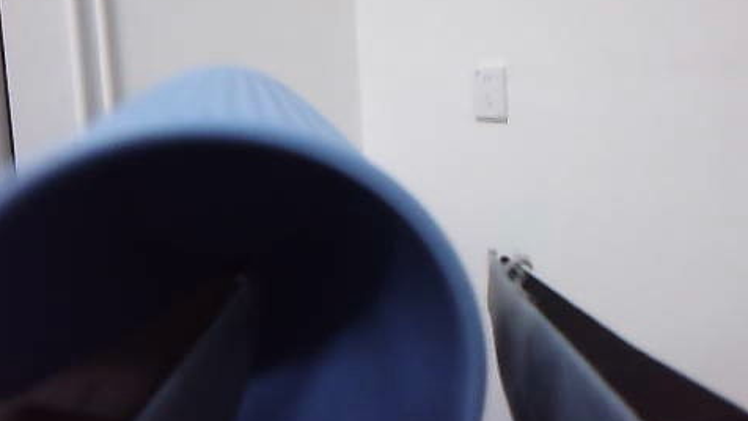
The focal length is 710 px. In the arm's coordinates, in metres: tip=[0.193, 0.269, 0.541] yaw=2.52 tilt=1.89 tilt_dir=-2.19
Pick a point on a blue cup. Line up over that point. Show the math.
Blue cup: pixel (264, 236)
Where the gripper would land: (390, 317)
Error right in the image: about -0.030 m
Error up in the image: about 0.051 m
Image right, in the arm's axes = (cos(yaw), sin(yaw)) = (cos(2.52), sin(2.52)) = (-0.813, 0.582)
Image up, in the arm's axes = (-sin(yaw), cos(yaw)) = (-0.582, -0.813)
Move = error right * image right + error up * image up = -0.030 * (-0.813, 0.582) + 0.051 * (-0.582, -0.813) = (-0.005, -0.059) m
Target = tip + move = (0.193, 0.269) + (-0.005, -0.059) = (0.188, 0.210) m
Length of the move = sqrt((-0.005)^2 + (-0.059)^2) = 0.059 m
Lined up already (within 0.02 m)? 0.059 >= 0.02, so no
